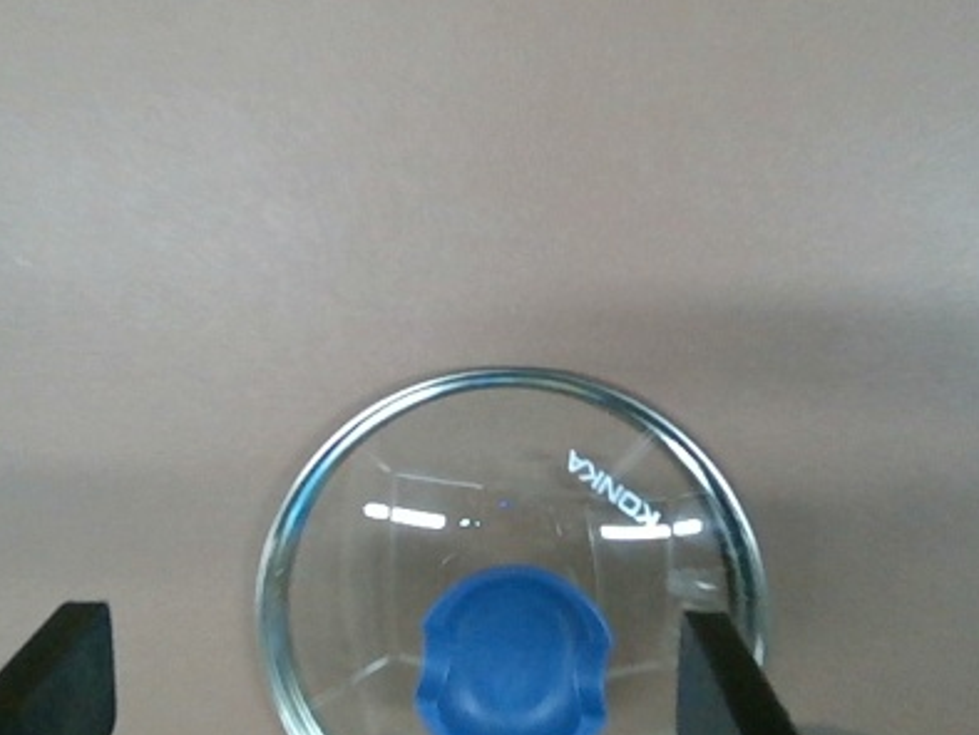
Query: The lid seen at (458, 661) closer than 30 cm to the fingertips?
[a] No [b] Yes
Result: b
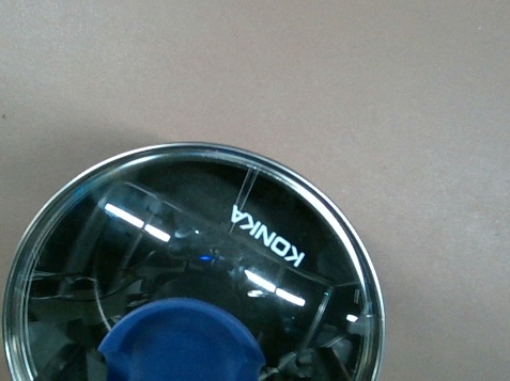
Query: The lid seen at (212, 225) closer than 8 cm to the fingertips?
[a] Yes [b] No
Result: a
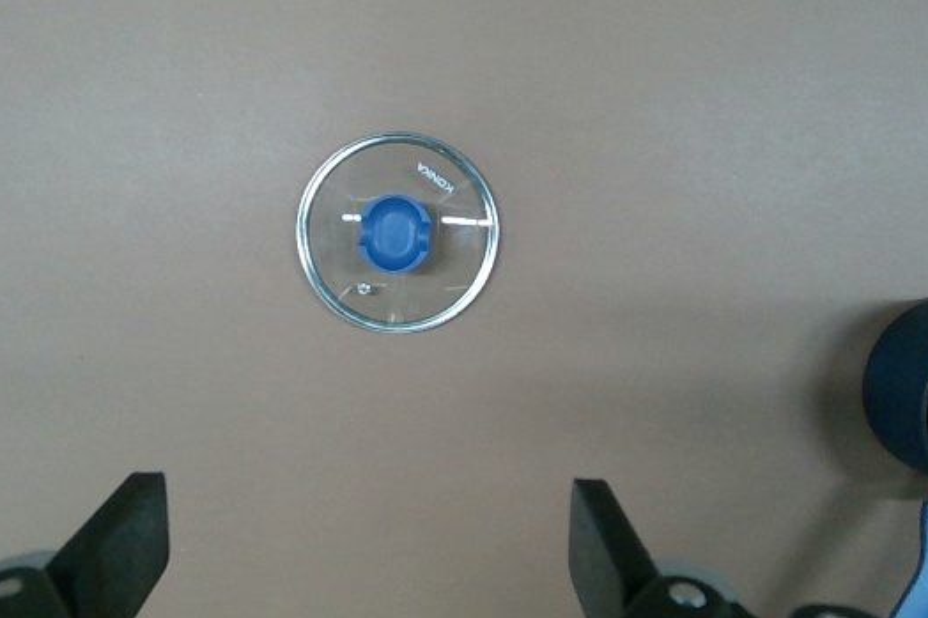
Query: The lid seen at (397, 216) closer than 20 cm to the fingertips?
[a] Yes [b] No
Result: b
